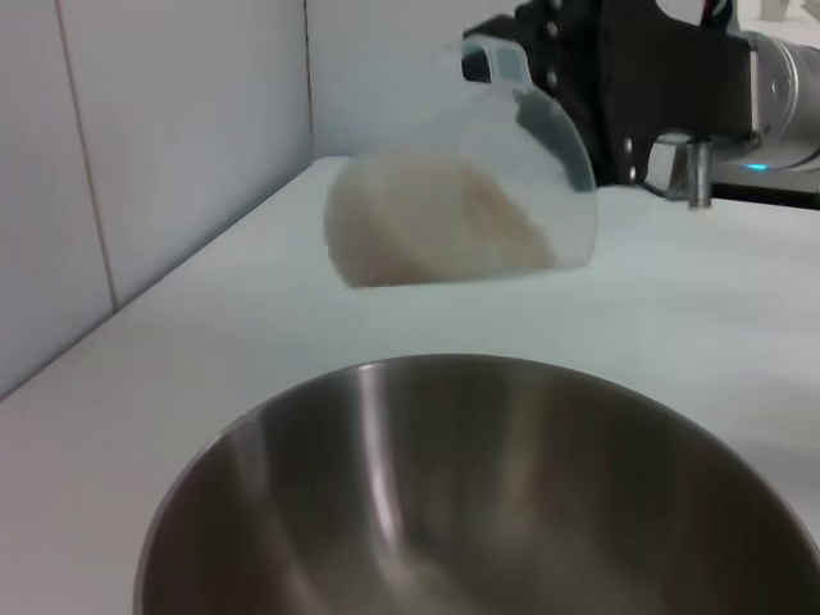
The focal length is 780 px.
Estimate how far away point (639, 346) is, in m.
0.534
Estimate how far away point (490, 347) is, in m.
0.530
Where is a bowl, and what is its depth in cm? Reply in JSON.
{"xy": [411, 486], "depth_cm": 35.6}
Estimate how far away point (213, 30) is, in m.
0.644
